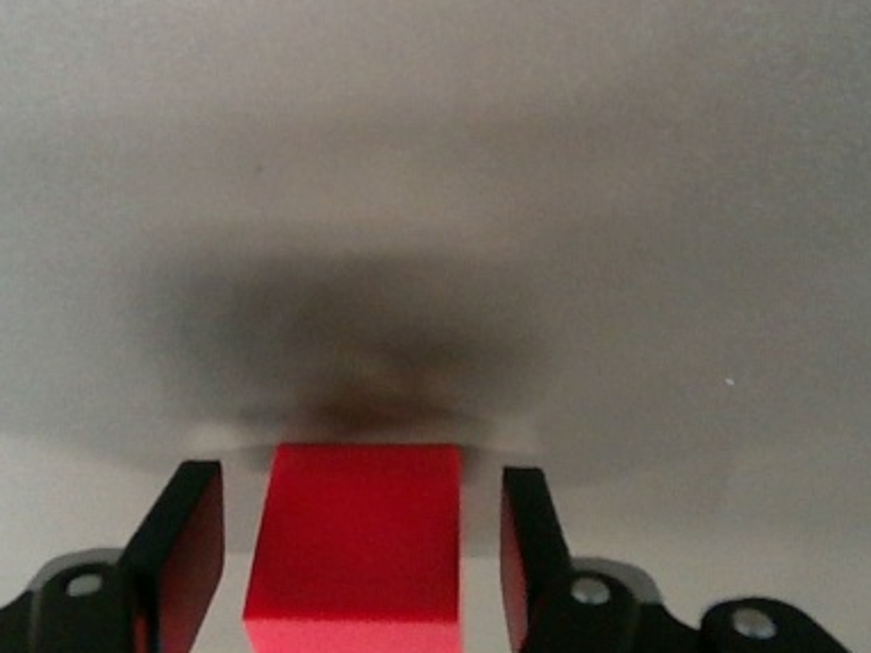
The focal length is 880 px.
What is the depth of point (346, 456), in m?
0.156
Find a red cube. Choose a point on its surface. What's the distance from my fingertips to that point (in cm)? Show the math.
Where the fingertips would meet: pixel (358, 547), depth ≈ 16.4 cm
Red cube: pixel (360, 574), depth ≈ 13.4 cm
Ahead = object depth - fingertip depth = 13.4 - 16.4 = -3.0 cm
Right of the fingertips ≈ 0.2 cm
Down from the fingertips ≈ -0.7 cm
Straight-line distance = sqrt(ahead^2 + right^2 + down^2) = sqrt((-3.0)^2 + 0.2^2 + (-0.7)^2) = 3.1 cm
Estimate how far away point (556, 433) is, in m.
0.153
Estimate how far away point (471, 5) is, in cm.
10.5
